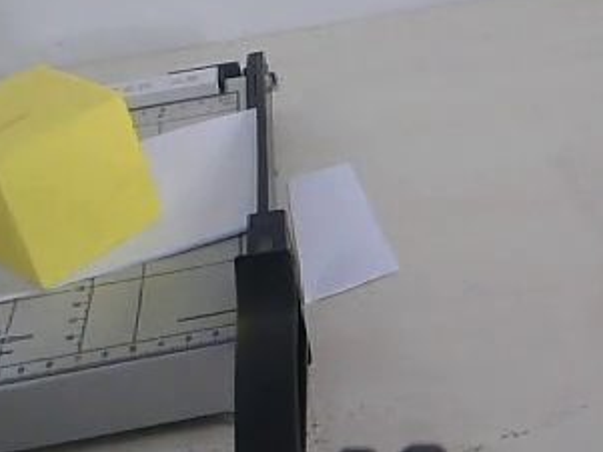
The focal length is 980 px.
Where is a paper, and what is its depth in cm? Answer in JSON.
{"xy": [205, 161], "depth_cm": 45.8}
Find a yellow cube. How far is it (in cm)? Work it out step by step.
Pixel: (41, 165)
Edge pixels: (1, 82), (91, 261)
Span in the image = √((91 - 1)² + (261 - 82)²) = 200 px
Real span ≈ 8.3 cm
Depth = focal length · real span / span in the image = 980 · 8.3 / 200 = 40.7 cm
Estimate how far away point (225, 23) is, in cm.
65.7
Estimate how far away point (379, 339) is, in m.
0.40
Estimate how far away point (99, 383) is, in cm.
35.2
